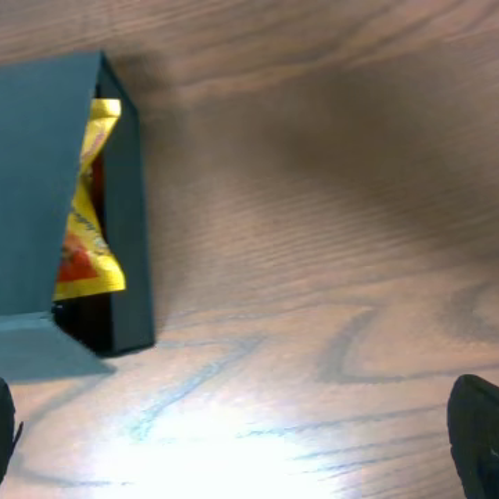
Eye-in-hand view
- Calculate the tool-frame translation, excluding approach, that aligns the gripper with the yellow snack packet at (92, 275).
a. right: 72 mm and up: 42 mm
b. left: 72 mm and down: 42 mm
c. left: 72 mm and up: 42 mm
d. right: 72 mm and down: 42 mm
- b. left: 72 mm and down: 42 mm
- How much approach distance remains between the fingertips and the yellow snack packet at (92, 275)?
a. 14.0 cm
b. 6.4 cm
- a. 14.0 cm
